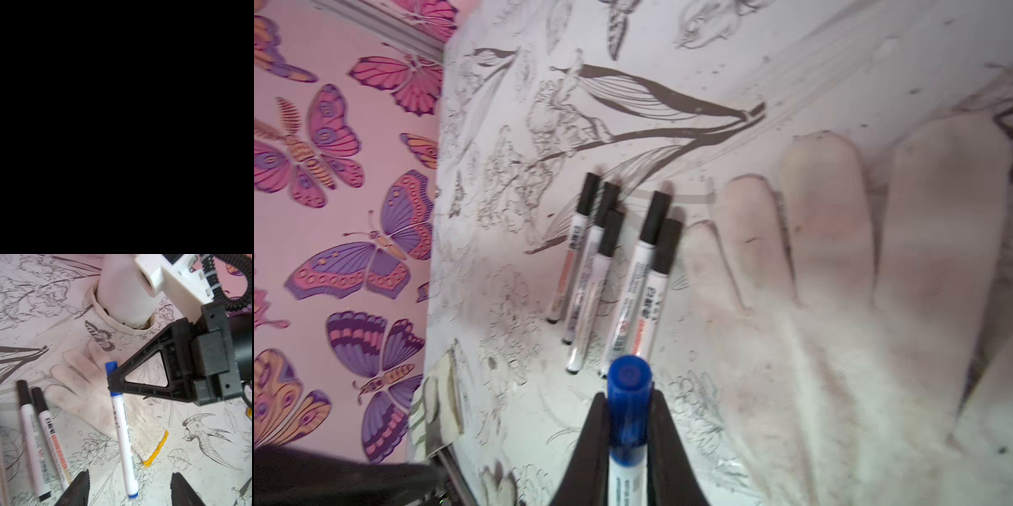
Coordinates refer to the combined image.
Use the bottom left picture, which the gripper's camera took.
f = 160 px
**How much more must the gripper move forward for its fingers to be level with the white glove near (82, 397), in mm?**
156

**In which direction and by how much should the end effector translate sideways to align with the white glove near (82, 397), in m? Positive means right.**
-0.074

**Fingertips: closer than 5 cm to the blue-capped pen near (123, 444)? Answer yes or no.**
No.

